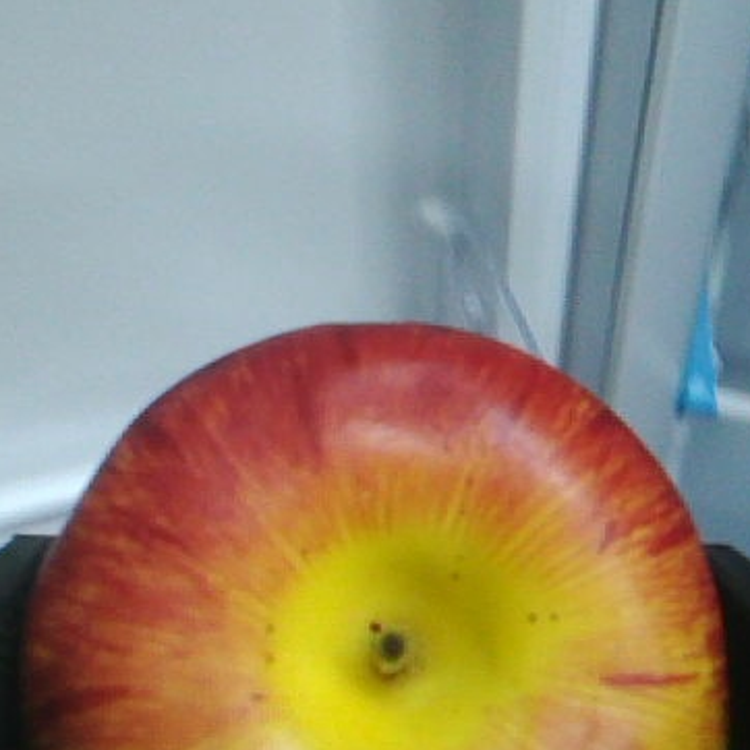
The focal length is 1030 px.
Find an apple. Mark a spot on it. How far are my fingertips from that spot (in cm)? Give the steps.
Where the fingertips would meet: at (380, 609), depth: about 12.0 cm
Apple: at (373, 618), depth: about 9.2 cm
Forward = object depth - fingertip depth = 9.2 - 12.0 = -2.8 cm
Right of the fingertips: about -0.1 cm
Down from the fingertips: about -0.6 cm
Straight-line distance = sqrt(forward^2 + right^2 + down^2) = sqrt((-2.8)^2 + (-0.1)^2 + (-0.6)^2) = 2.9 cm
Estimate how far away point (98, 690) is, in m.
0.086
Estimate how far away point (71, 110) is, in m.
0.311
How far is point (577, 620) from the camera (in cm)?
9.1
